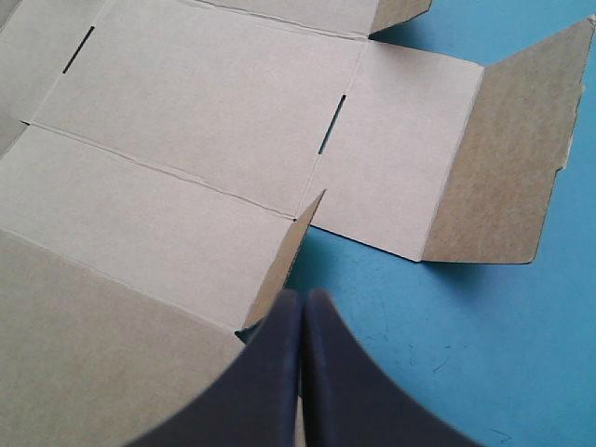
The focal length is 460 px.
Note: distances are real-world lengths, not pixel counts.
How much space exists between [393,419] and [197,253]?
31.8 cm

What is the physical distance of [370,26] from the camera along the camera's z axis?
0.422 m

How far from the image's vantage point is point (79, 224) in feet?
1.298

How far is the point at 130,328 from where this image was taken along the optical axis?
0.356m

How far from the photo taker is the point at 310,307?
4.18 inches

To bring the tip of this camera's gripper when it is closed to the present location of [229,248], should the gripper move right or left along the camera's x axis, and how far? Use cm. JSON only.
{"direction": "left", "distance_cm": 5.5}

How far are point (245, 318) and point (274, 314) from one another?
253 millimetres

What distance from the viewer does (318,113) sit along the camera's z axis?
39.9 cm

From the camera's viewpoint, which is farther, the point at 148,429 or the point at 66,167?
the point at 66,167

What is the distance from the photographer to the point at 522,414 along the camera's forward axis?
29.8 centimetres

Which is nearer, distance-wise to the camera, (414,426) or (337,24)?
(414,426)

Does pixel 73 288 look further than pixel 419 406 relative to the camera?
Yes

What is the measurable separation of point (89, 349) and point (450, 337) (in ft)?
0.877

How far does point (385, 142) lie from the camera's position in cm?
37.9

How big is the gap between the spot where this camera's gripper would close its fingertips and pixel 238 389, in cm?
4.9

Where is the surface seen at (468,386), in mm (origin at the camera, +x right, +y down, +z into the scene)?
(115, 123, 309)

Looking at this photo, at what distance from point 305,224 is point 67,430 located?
0.762 feet

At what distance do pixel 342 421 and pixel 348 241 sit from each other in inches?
11.55

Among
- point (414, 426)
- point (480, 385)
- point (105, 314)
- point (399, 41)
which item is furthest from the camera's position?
point (399, 41)

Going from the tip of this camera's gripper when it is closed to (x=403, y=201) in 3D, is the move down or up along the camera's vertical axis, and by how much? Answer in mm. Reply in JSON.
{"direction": "up", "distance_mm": 32}

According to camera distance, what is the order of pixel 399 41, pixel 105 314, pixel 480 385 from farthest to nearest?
pixel 399 41, pixel 105 314, pixel 480 385

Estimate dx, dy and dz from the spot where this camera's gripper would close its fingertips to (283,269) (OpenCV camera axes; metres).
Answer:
(-0.010, 0.012, 0.175)

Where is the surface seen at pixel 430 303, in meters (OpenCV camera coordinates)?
(0.096, 0.073, 0.331)

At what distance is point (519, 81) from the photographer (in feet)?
1.091

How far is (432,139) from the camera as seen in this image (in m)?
0.373

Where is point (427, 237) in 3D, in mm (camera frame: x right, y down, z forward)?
(98, 27, 345)

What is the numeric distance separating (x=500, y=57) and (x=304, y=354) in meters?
0.370
